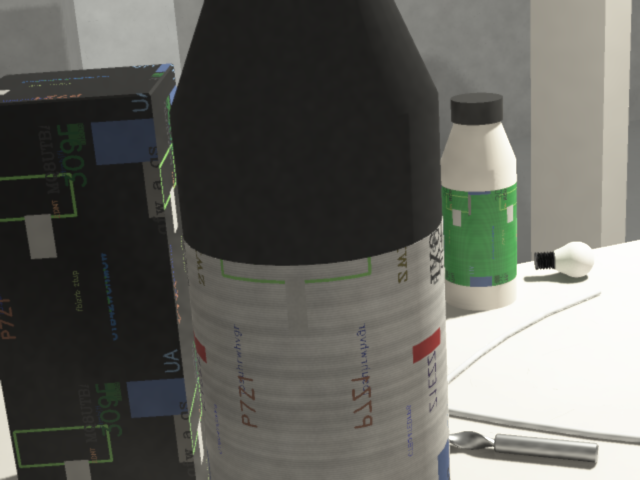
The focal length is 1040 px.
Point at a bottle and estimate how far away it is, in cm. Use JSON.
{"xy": [479, 206], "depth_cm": 60.0}
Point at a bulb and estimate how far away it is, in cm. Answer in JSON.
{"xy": [567, 259], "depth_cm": 65.2}
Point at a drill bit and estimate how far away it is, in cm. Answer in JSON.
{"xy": [528, 446], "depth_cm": 45.6}
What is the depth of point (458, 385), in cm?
53.0
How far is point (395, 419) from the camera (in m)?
0.291
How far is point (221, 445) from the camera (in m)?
0.304
